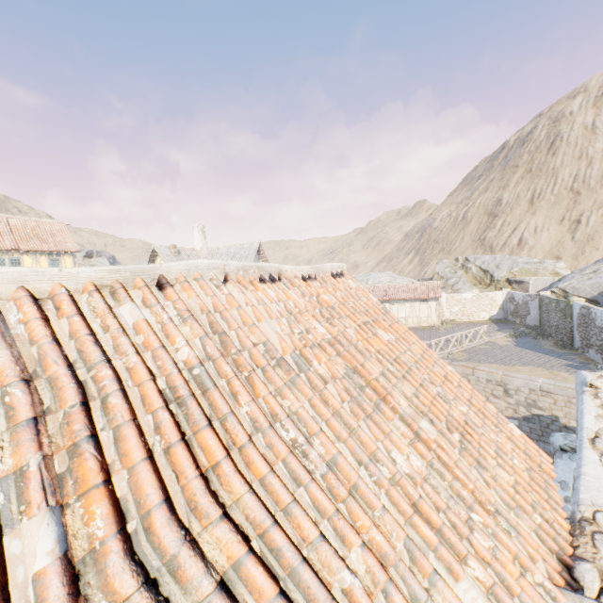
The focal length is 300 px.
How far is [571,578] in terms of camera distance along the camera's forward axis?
266 centimetres

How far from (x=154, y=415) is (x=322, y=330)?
2.11 m

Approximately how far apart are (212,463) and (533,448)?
15.7 feet

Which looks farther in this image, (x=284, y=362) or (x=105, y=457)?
(x=284, y=362)

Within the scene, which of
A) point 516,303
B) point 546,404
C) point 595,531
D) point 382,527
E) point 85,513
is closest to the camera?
point 85,513

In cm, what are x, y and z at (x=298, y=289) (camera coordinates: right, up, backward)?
(-4, 16, -405)

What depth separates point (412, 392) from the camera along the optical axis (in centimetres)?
362

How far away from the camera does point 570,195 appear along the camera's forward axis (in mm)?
52406

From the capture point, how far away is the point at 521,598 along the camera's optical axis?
2.15m

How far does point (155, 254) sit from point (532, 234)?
57.9 m

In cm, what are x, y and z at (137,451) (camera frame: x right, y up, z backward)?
(-82, -75, -151)

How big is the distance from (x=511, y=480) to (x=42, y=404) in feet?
13.9

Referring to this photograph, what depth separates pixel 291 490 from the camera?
186cm

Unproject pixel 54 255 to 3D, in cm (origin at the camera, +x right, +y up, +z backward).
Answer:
(-2064, 381, -2516)

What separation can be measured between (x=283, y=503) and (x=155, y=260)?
30.0 m

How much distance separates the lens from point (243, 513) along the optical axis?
161 centimetres

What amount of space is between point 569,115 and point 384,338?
3697 inches

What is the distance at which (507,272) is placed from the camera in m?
33.1

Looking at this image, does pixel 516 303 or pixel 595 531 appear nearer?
pixel 595 531

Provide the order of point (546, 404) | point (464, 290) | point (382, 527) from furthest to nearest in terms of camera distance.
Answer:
point (464, 290), point (546, 404), point (382, 527)

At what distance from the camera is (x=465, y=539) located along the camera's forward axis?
7.58 ft

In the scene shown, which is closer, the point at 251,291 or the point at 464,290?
the point at 251,291

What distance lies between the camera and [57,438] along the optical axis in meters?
1.42
